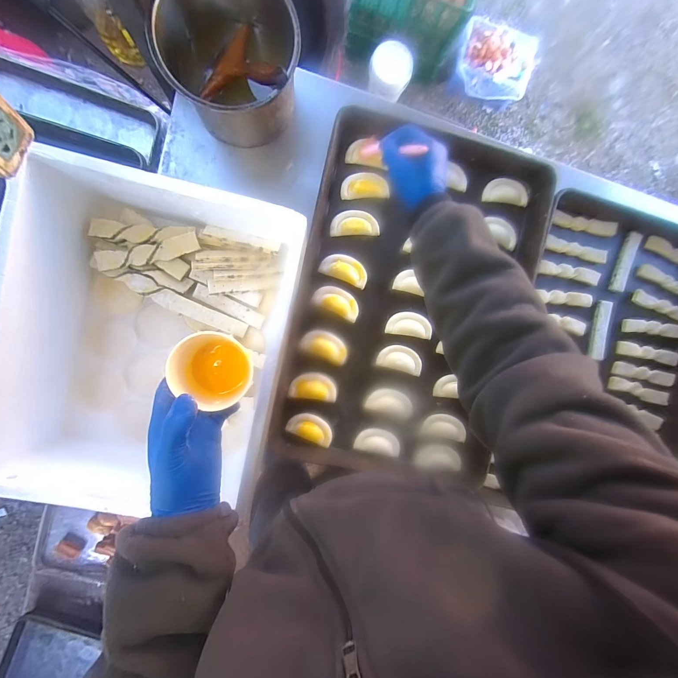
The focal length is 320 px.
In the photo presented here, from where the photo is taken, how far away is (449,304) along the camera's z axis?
16.06 inches

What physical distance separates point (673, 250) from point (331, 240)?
2.133ft

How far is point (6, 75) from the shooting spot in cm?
69.9

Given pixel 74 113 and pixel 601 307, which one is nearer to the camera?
pixel 601 307

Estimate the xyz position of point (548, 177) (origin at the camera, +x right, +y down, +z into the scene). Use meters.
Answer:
(0.359, -0.274, 0.553)

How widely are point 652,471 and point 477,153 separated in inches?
21.74

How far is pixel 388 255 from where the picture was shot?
0.576 meters

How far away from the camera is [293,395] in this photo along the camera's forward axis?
1.858 ft

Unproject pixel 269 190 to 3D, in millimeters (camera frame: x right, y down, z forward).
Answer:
(-129, -274, 606)

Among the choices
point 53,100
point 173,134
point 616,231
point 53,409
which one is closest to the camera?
point 53,409

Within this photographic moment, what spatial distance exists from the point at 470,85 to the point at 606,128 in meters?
0.900

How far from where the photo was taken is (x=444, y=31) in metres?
1.703

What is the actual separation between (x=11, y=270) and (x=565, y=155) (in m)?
2.637

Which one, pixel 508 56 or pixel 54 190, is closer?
pixel 54 190

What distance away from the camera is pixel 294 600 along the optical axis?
0.825ft

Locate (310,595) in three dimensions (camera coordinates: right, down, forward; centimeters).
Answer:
(-2.3, 20.8, 25.4)

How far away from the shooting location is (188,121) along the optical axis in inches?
21.06

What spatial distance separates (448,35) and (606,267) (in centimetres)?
178.7

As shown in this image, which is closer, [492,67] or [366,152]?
[366,152]

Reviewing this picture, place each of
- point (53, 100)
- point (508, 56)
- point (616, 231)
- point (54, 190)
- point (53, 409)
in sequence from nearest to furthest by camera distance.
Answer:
1. point (54, 190)
2. point (53, 409)
3. point (616, 231)
4. point (53, 100)
5. point (508, 56)

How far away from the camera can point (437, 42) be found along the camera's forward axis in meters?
1.746

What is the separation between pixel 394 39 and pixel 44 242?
209.4 cm

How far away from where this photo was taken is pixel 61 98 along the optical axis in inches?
28.93
